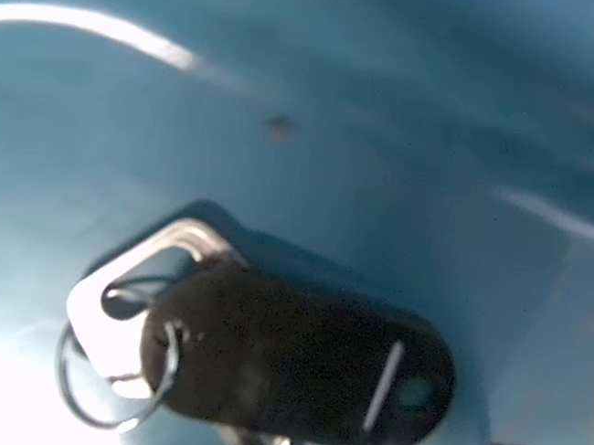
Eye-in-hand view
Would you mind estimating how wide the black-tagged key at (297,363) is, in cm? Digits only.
2.1
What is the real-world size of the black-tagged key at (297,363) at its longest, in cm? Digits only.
4.9
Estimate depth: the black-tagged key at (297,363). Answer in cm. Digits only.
9.2
